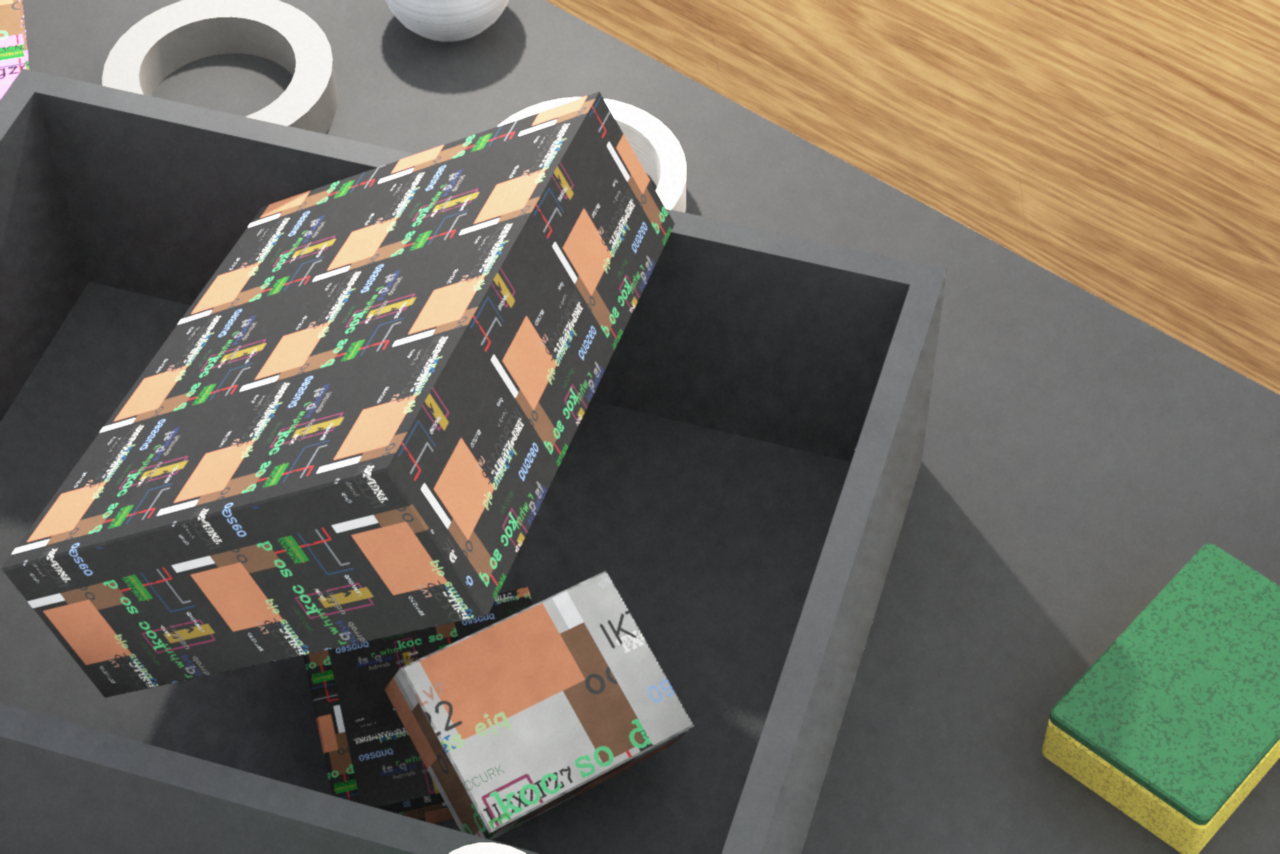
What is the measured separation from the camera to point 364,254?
0.868 metres

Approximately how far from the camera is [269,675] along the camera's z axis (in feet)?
3.056

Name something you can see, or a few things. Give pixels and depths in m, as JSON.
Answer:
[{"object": "box", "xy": [353, 410], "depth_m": 0.762}]

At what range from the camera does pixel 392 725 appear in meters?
0.890

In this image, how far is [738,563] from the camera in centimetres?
96.3

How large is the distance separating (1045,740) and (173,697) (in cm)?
34.3

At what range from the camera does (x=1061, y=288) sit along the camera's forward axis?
1.062 m

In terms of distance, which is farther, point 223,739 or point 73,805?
point 223,739

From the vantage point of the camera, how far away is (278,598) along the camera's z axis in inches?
30.20

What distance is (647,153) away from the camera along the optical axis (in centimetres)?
110.2

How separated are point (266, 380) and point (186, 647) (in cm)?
9.7

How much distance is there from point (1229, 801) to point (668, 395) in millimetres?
290

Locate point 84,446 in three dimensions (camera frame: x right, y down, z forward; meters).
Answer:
(-0.240, 0.008, 1.007)

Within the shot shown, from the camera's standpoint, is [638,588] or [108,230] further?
[108,230]

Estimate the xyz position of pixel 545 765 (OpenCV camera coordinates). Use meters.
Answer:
(-0.034, 0.123, 0.845)

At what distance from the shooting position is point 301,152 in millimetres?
955

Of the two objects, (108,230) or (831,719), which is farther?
(108,230)

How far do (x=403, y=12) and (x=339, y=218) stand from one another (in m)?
0.260
